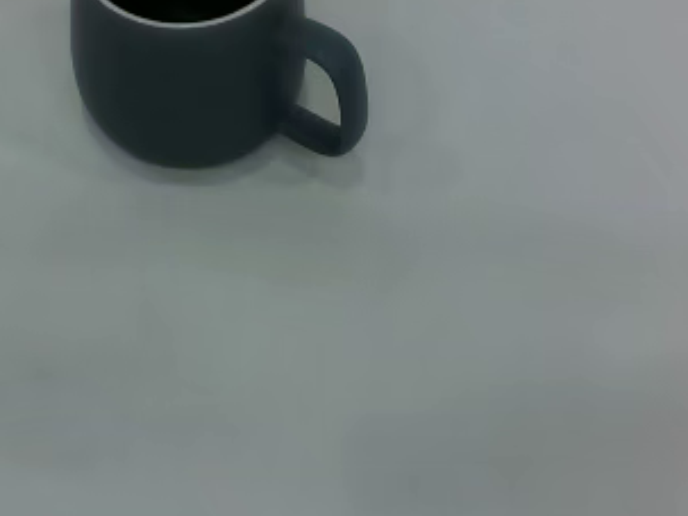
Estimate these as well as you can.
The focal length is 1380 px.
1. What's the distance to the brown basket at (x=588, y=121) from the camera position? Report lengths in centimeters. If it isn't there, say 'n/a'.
n/a
2. From the camera, how far is the point at (x=400, y=228)? Report lengths in centimeters.
56.7 centimeters.
3. Does the point at (x=566, y=37) appear deeper in the image than the grey cup at (x=178, y=44)? Reply YES or NO. If it isn't there, say 'n/a'.
YES.
4. How far is the point at (x=636, y=398) away from the point at (x=98, y=355)? Report lengths in centimeters.
20.5 centimeters.
